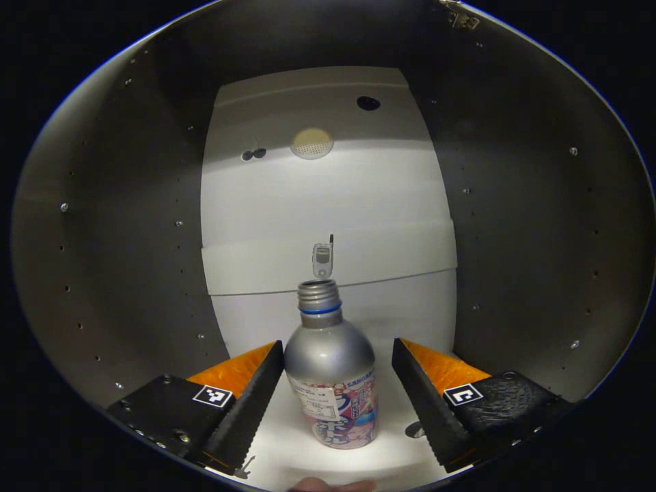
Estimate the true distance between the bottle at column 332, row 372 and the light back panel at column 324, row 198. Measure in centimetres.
19.3 centimetres

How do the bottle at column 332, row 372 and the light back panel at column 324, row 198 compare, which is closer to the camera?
the bottle

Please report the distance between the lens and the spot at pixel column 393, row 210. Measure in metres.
0.232 metres

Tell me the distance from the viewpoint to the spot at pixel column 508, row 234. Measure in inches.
5.5 inches

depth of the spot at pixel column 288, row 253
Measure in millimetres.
234 millimetres

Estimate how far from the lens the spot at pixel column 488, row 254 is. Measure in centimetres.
16.9 centimetres

